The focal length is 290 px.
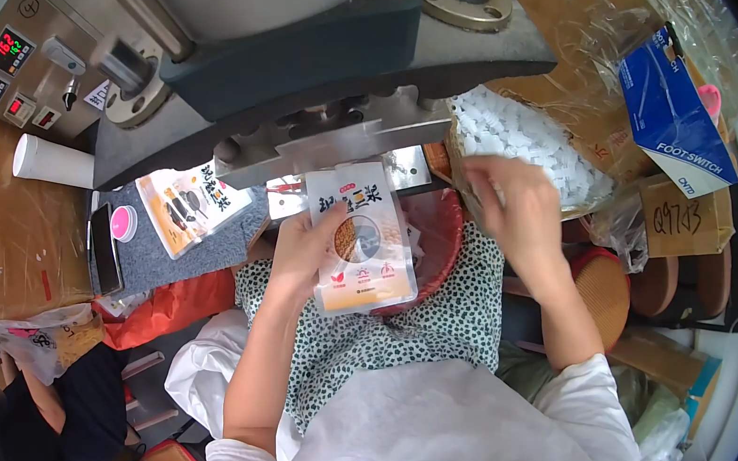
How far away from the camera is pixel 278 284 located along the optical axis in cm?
26.8

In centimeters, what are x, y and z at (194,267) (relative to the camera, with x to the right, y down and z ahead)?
(-24.3, 5.0, 35.1)

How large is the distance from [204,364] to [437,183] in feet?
1.922

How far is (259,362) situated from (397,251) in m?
0.188

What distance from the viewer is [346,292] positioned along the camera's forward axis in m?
0.292

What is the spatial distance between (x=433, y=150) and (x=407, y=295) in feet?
0.637

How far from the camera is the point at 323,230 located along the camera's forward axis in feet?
0.946

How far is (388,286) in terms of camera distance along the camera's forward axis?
29.7 cm

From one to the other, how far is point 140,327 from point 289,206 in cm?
53.3

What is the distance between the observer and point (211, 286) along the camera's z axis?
2.239 feet

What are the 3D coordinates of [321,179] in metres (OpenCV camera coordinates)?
(-0.052, -0.057, 0.315)

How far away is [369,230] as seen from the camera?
0.301 meters

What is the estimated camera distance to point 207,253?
35.5cm

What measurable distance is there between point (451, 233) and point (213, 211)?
434 millimetres

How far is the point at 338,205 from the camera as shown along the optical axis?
12.19 inches

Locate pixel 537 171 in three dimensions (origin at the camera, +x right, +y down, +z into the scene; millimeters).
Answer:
(150, -52, 223)

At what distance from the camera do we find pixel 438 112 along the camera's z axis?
0.221m

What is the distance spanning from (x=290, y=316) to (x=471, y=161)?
0.753 ft
